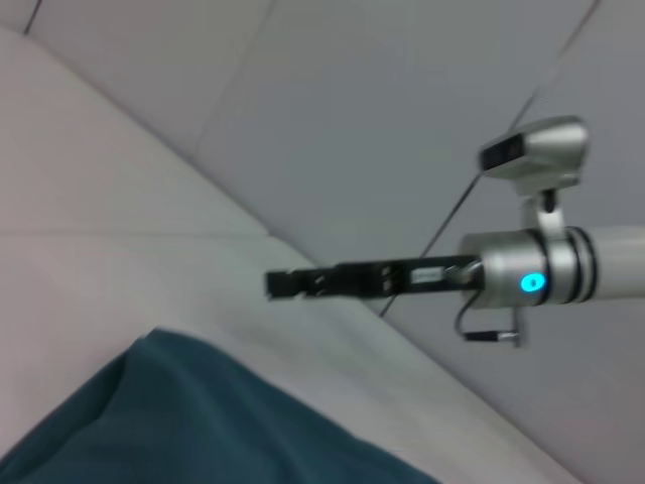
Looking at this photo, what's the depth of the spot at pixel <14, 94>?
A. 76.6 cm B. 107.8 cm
A.
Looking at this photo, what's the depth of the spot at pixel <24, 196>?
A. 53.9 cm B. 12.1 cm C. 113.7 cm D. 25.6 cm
A.
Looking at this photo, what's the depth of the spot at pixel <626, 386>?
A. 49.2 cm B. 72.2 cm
B.
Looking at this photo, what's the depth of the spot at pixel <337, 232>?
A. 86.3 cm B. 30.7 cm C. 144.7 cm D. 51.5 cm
A.
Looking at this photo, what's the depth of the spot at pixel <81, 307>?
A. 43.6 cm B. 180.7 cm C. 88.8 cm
A.
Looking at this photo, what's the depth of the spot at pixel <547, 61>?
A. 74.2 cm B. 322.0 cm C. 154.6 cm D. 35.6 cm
A.
